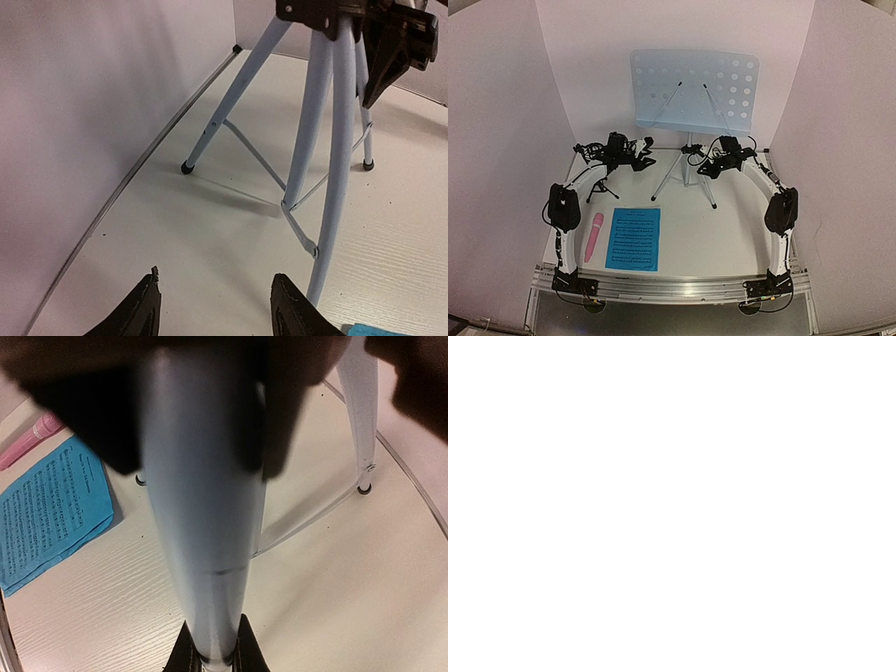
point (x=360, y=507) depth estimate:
28.0 cm.
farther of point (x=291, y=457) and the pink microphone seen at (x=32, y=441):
The pink microphone seen at (x=32, y=441).
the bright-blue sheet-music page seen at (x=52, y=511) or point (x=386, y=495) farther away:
The bright-blue sheet-music page seen at (x=52, y=511).
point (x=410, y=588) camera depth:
23.3 cm.
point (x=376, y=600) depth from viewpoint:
23.7 cm.
